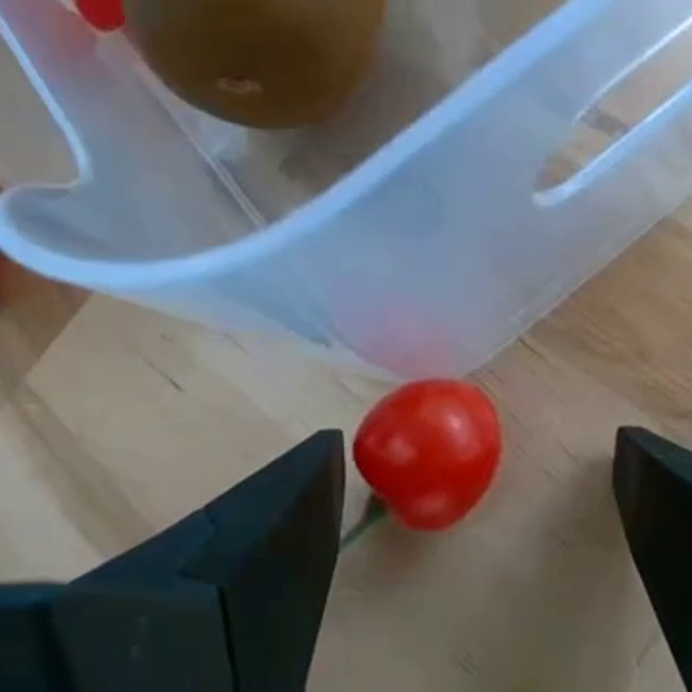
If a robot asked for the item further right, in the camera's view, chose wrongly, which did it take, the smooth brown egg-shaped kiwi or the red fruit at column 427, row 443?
The smooth brown egg-shaped kiwi.
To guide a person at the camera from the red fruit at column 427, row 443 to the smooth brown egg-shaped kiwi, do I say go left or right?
Left.
